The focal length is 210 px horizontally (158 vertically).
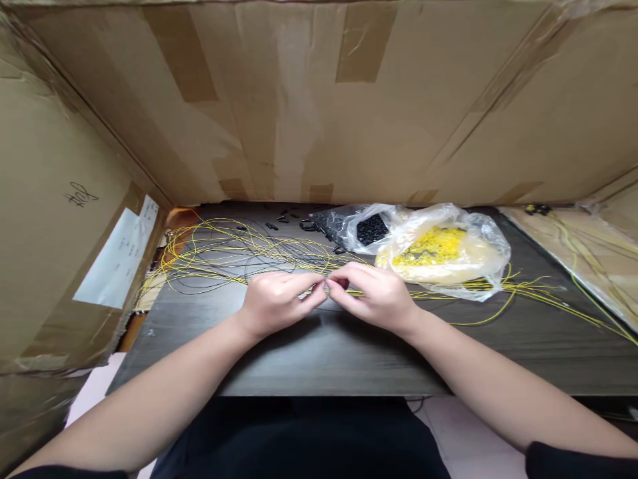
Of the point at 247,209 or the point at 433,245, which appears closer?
the point at 433,245

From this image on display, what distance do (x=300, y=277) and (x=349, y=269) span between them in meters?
0.061

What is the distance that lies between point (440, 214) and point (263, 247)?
0.363 m

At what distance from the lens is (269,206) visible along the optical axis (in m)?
0.536

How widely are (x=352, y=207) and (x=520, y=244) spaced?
379 mm

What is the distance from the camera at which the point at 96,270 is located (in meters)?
0.264

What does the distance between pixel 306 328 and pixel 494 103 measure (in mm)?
528

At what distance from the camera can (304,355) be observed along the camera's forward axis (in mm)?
294

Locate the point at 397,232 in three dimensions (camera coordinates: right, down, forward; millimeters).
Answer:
(152, -20, 440)

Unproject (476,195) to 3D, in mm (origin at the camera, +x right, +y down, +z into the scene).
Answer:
(387, -146, 576)

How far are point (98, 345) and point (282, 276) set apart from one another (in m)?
0.301

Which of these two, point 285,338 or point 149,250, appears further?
point 149,250

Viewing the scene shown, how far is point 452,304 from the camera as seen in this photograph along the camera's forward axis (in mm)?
382

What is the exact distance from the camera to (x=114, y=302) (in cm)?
29.4

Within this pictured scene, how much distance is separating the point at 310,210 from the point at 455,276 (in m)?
0.350

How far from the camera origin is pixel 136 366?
0.265 meters

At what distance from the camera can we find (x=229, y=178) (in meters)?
0.463

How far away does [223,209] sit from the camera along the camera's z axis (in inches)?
20.81

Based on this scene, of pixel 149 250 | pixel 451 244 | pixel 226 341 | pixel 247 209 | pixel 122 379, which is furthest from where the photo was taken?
pixel 247 209

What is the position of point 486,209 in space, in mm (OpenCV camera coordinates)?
(425, -104, 598)

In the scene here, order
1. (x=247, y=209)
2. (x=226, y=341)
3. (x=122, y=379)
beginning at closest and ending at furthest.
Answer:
(x=226, y=341)
(x=122, y=379)
(x=247, y=209)

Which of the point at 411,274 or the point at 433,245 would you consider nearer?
the point at 411,274

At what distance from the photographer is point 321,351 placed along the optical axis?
11.79 inches
